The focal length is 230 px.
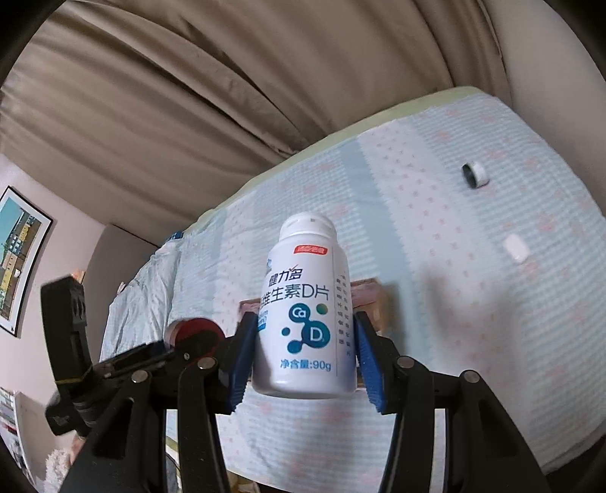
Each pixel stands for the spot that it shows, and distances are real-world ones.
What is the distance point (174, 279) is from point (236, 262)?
446 millimetres

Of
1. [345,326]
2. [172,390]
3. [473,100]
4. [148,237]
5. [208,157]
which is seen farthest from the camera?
[148,237]

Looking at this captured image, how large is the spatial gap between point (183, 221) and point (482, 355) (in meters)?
1.336

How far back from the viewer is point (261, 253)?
65.9 centimetres

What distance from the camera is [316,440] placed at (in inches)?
13.61

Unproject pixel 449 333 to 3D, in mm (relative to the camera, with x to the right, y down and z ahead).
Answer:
(236, 123, 314)

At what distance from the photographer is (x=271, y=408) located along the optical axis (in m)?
0.431

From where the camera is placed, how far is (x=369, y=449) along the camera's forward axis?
0.289 meters

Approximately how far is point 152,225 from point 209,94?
874 mm

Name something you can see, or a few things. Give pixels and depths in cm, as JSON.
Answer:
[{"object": "white supplement bottle", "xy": [305, 315], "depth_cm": 9.8}]

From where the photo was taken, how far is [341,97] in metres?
0.627

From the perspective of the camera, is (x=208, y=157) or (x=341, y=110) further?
(x=208, y=157)

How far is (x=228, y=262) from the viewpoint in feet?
2.419

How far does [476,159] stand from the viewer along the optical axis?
1.262ft

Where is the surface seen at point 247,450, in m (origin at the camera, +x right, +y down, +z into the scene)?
(-0.137, 0.461, 0.402)

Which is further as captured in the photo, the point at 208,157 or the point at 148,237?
the point at 148,237

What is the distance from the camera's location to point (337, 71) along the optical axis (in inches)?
21.41

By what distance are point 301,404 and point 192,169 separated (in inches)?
36.83
